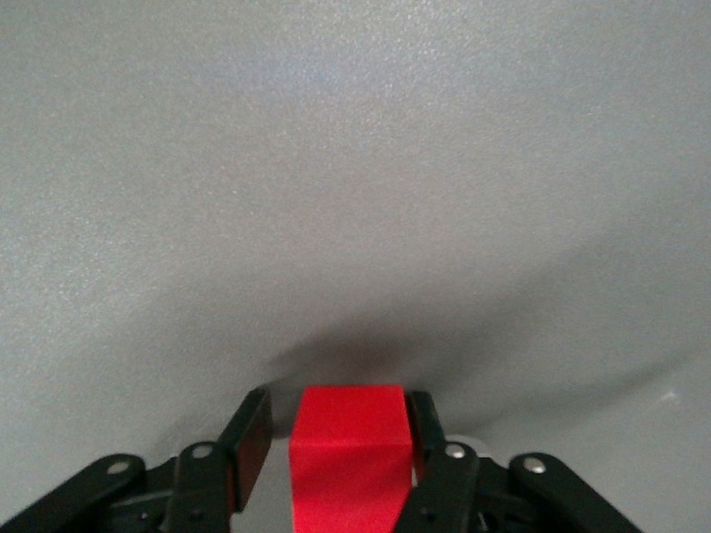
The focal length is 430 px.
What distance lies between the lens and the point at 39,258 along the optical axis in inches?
5.54

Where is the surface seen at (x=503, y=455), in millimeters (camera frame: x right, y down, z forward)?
(53, 68, 155)

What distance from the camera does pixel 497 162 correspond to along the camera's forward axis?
13.7cm

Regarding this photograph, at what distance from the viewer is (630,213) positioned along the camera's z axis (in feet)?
0.459

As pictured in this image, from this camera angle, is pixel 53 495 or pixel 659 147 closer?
pixel 53 495

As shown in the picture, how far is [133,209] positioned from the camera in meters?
0.138

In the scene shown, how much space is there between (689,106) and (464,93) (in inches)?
2.81

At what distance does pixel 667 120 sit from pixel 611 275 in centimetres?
5.2

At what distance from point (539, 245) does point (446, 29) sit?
74mm

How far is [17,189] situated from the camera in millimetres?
137

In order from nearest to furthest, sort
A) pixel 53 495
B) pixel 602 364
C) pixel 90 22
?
pixel 53 495 → pixel 90 22 → pixel 602 364

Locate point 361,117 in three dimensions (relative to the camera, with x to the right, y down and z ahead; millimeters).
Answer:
(1, -47, 134)

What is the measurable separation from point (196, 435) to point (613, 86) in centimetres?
18.1

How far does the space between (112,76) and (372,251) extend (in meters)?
0.097

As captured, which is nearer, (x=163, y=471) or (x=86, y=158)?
(x=163, y=471)

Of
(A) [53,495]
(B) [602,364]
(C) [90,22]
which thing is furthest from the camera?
(B) [602,364]

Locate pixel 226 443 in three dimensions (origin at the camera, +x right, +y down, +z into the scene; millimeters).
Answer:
(-38, 50, 122)

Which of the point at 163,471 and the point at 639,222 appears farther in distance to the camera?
the point at 639,222

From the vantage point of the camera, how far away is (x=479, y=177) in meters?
0.138

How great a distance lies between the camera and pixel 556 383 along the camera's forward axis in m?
0.150

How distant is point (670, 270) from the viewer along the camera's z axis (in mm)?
143

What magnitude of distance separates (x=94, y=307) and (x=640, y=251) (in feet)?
0.603

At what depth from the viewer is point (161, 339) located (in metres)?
0.146
